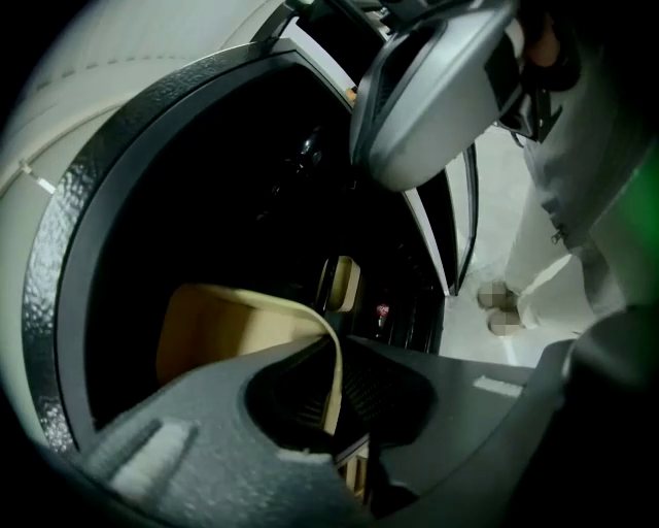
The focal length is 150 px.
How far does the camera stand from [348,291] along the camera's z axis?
427 millimetres

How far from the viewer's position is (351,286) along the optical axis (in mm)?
437
